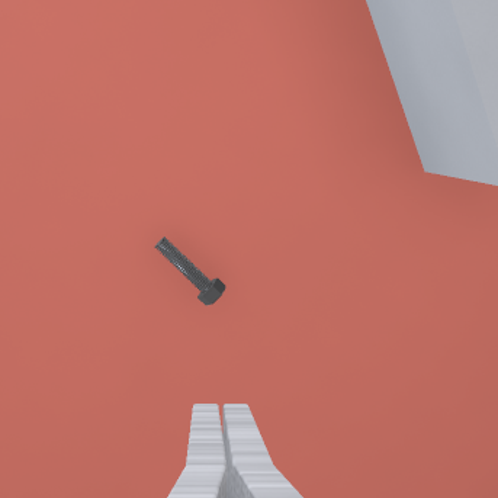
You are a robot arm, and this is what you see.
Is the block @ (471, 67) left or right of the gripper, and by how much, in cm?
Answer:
right by 6.6
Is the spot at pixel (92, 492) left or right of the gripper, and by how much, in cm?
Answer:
left by 4.5
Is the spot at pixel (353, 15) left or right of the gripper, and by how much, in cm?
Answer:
right by 5.2
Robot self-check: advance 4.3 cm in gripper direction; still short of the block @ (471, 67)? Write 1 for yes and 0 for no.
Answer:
0
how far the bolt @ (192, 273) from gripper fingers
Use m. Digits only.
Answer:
0.089
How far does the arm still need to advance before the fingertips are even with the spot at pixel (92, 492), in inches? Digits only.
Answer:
3.8
